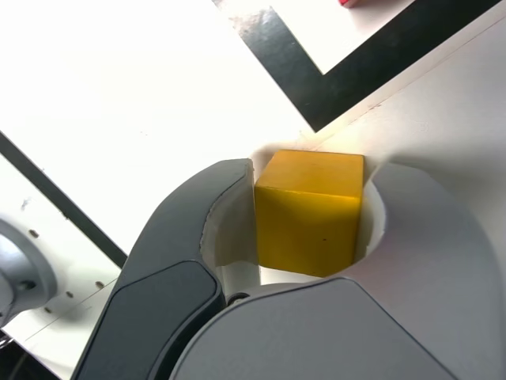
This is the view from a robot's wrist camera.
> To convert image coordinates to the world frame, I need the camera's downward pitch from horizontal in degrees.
roughly 56°
